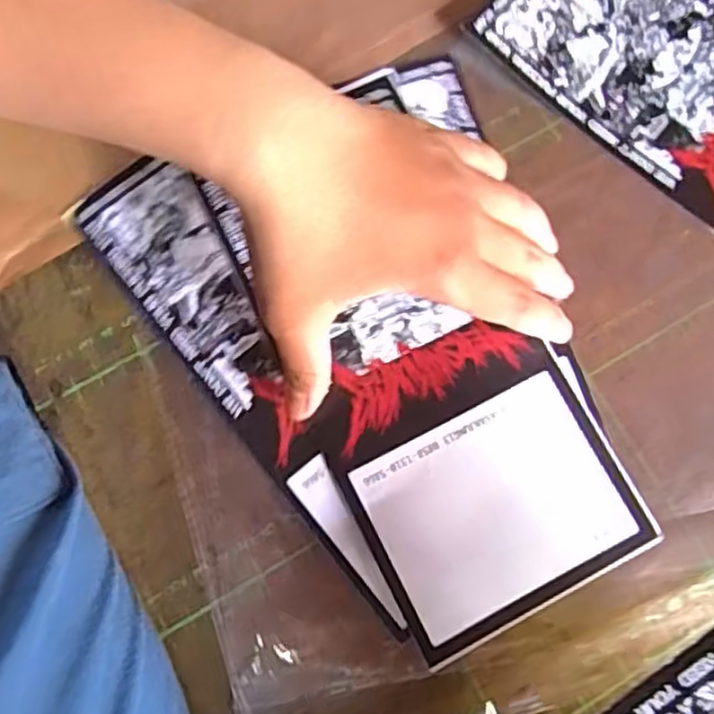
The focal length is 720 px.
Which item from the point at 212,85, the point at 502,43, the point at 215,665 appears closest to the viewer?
the point at 212,85

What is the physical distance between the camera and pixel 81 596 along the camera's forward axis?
23.1 cm

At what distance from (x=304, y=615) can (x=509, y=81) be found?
246mm

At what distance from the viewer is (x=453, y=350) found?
0.973 ft

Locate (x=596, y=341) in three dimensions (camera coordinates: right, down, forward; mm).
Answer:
(101, -7, 303)

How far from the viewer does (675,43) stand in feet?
1.081

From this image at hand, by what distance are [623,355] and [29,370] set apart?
9.74 inches

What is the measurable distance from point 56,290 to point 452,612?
0.207 m

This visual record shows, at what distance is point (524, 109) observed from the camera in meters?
0.321

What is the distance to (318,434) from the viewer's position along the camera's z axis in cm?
29.2

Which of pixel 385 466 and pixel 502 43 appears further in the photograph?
pixel 502 43

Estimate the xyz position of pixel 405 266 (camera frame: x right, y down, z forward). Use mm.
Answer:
(16, -30, 232)

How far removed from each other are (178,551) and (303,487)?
0.054 m

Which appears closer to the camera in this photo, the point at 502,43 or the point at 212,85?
the point at 212,85

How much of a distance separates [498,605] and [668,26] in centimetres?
27.1

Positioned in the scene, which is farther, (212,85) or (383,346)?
(383,346)

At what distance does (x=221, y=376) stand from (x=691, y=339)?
19.9 cm

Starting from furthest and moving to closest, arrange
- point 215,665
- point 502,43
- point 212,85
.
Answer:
point 502,43 → point 215,665 → point 212,85

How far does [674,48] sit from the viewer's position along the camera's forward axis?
0.329 metres

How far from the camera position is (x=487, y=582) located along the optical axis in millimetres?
279

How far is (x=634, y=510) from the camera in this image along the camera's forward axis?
0.949ft

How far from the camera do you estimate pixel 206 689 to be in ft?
0.904

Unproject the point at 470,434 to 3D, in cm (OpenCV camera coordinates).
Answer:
(4.5, 3.1, 29.1)
